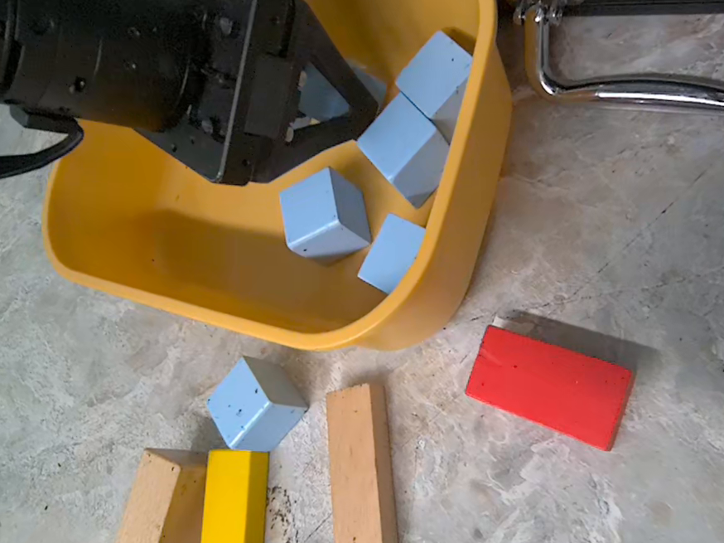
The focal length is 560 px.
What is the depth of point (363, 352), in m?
0.27
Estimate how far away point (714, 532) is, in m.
0.20
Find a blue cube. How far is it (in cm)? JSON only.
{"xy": [255, 404], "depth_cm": 25.6}
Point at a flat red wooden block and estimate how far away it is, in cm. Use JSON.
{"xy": [547, 386], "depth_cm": 21.7}
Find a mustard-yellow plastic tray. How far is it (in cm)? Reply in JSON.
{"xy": [489, 99], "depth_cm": 21.1}
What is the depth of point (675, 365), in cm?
21.4
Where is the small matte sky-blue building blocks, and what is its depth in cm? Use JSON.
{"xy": [405, 147], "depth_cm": 24.6}
